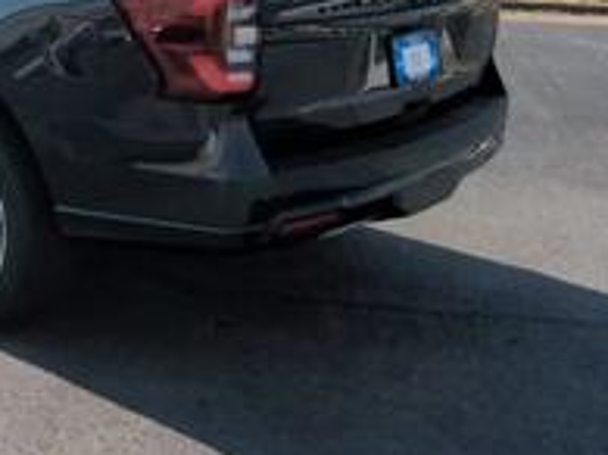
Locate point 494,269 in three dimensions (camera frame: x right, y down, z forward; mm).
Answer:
(761, 162, 5282)

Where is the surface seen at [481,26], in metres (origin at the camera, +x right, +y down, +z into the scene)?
(0.65, -0.75, 4.67)

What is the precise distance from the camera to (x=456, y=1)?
440cm

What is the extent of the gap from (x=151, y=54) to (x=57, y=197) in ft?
2.08

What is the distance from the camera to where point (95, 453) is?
3.59 m

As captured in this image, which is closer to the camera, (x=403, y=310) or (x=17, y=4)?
(x=17, y=4)

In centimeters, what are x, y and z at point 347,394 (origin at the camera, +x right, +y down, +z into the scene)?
(13, 53, 408)

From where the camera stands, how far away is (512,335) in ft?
15.2

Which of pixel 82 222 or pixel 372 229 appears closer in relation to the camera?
pixel 82 222

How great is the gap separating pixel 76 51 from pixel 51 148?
13.2 inches

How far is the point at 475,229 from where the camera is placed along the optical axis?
5.76 metres

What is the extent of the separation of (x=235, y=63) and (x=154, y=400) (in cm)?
113

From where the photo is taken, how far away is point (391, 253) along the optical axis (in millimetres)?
5369

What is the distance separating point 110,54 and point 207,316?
1.32 meters

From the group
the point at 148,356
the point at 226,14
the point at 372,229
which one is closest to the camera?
the point at 226,14

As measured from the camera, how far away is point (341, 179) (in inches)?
153

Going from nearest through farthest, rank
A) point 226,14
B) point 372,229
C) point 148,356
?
point 226,14 < point 148,356 < point 372,229

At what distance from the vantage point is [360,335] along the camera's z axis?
4.53m

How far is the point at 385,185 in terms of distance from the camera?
13.3ft

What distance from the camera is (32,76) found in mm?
3759

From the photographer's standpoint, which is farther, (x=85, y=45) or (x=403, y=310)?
(x=403, y=310)

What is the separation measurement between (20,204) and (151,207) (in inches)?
20.6

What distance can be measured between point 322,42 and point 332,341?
1.18 m
